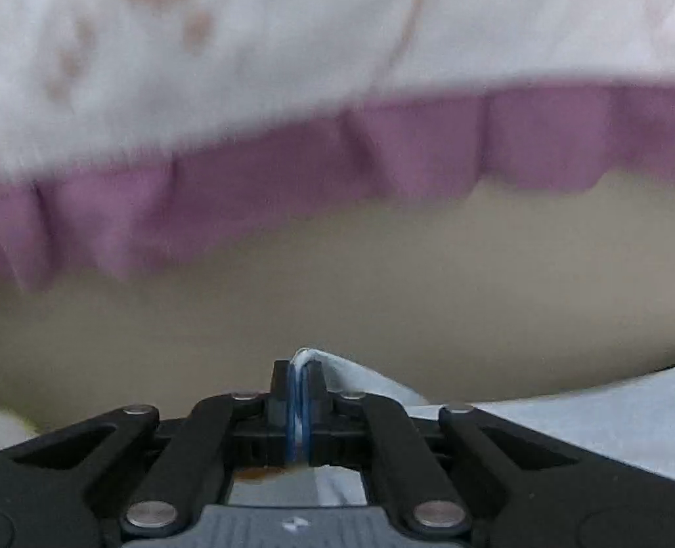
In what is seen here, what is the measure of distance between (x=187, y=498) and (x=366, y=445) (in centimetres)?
4.6

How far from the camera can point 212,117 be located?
163mm

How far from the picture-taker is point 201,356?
0.786ft

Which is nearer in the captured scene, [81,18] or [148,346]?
[81,18]

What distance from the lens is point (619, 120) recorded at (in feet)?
0.575

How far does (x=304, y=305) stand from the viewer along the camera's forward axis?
0.230 meters

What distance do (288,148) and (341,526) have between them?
141mm

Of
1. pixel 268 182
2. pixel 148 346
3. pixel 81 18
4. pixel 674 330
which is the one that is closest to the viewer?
pixel 81 18

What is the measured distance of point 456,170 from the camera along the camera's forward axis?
190 millimetres

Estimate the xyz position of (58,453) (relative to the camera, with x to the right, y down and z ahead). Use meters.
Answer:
(-0.052, 0.034, 0.076)

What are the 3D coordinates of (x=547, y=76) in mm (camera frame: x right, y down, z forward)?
(84, -78, 170)

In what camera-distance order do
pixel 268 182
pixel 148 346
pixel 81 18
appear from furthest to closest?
pixel 148 346 > pixel 268 182 > pixel 81 18

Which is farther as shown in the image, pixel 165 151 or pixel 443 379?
pixel 443 379

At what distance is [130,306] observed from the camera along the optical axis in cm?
21.4

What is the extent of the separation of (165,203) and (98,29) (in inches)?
2.84

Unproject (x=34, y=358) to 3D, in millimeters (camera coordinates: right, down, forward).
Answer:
(-163, 46, 224)

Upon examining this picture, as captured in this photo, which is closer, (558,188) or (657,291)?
(558,188)

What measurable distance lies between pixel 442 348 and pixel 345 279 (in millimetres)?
77

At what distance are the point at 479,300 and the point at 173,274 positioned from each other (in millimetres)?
152

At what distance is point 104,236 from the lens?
17.9 cm

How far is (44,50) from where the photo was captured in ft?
0.451

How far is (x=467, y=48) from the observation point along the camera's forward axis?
0.162m

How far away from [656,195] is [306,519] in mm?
252
